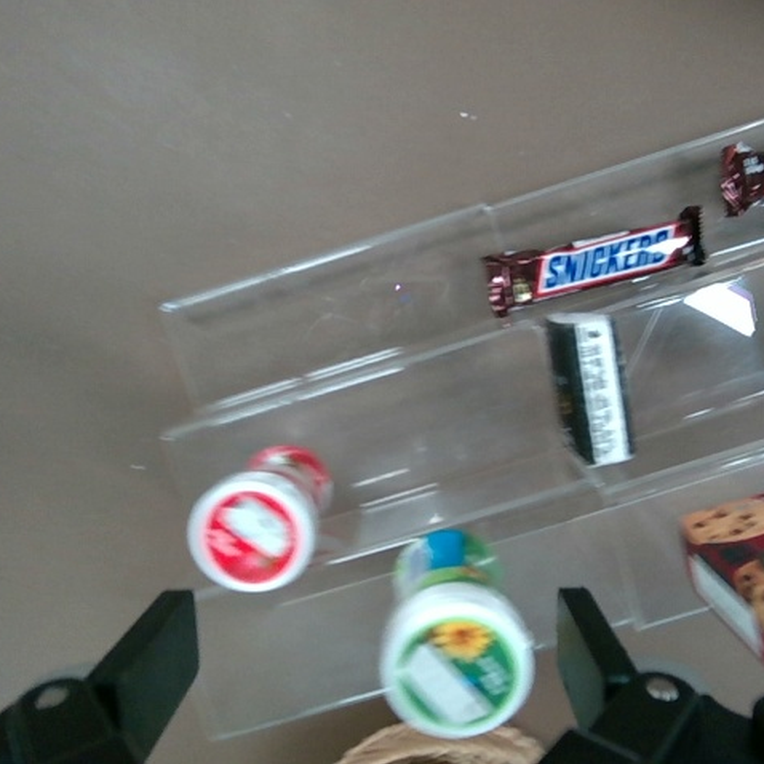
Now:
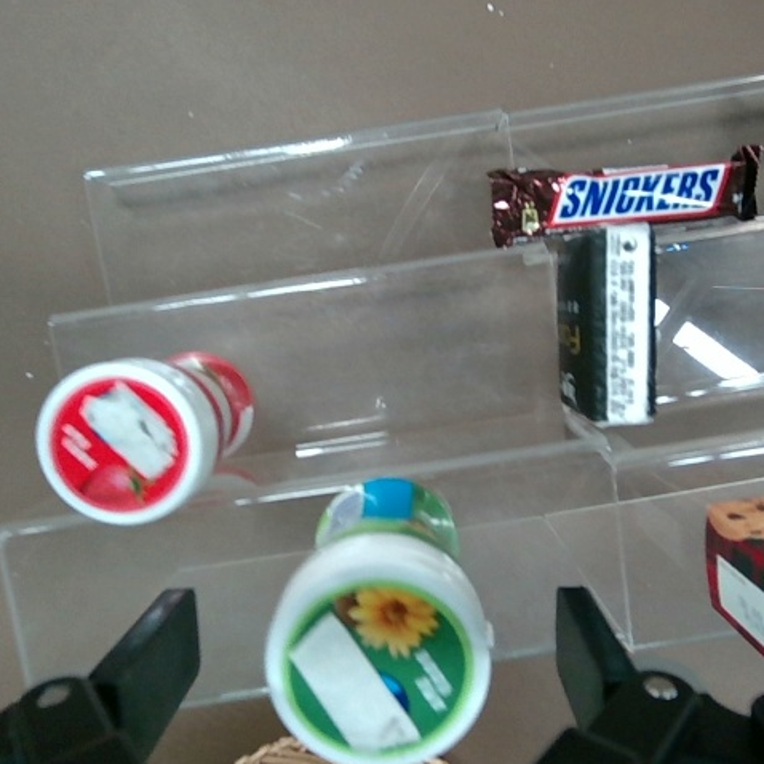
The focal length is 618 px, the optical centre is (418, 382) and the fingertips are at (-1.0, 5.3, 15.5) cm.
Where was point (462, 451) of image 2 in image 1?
[493, 499]
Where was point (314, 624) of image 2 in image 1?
[413, 649]
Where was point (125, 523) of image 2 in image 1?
[264, 590]
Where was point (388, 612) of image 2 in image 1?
[459, 636]
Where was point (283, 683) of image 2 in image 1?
[398, 689]
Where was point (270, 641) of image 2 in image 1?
[385, 663]
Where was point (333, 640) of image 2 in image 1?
[427, 657]
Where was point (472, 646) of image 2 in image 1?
[515, 651]
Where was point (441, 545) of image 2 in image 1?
[488, 582]
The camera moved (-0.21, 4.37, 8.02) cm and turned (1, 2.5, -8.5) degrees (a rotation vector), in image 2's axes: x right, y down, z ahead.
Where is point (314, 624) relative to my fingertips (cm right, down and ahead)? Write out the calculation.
Same point in image 1: (413, 649)
Lens distortion: small
Corrected for the turn = (413, 649) rotated by (-1, -2.5, 8.5) degrees = (345, 657)
Parallax in y = 657 - 624 = 33 px
Pixels from centre = 657 - 382 = 275 px
Depth = (focal length * move down - pixels from centre * move ahead) / parallax = (618 * 4.37 - 275 * 8.02) / 33 = (2700.66 - 2205.5) / 33 = 495.16 / 33 = 15.0 cm
Right of the camera = (x - centre x) * depth / focal length = (314 - 418) * 15.0 / 618 = -2.5 cm
Down from the camera = (y - centre y) * depth / focal length = (624 - 382) * 15.0 / 618 = 5.9 cm
From the fingertips = (right, down, depth) - fingertips = (-2.5, 5.9, 15.0) - (-1.0, 5.3, 15.5) = (-1.5, 0.6, -0.5) cm
Between the fingers? yes
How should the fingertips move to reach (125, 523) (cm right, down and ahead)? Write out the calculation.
Same point in image 1: (264, 590)
Lens distortion: small
Corrected for the turn = (264, 590) rotated by (-1, -2.5, 8.5) degrees = (204, 577)
Parallax in x = 204 - 125 = 79 px
Pixels from centre = 204 - 418 = -214 px
Depth = (focal length * move right - pixels from centre * move ahead) / parallax = (618 * (-0.21) - (-214) * 8.02) / 79 = (-129.78 - (-1716.28)) / 79 = 1586.5 / 79 = 20.1 cm
Right of the camera = (x - centre x) * depth / focal length = (125 - 418) * 20.1 / 618 = -9.5 cm
Down from the camera = (y - centre y) * depth / focal length = (523 - 382) * 20.1 / 618 = 4.6 cm
From the fingertips = (right, down, depth) - fingertips = (-9.5, 4.6, 20.1) - (-1.0, 5.3, 15.5) = (-8.5, -0.7, 4.6) cm
Between the fingers? no
